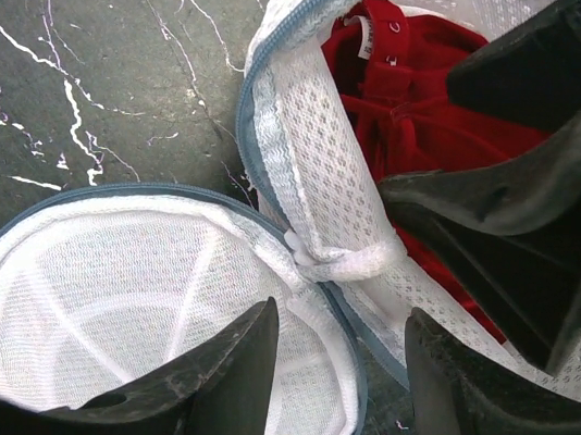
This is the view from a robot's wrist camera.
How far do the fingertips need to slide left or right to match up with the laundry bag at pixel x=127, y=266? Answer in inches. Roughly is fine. 3in left.
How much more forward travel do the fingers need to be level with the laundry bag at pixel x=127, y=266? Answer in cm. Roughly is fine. 2cm.
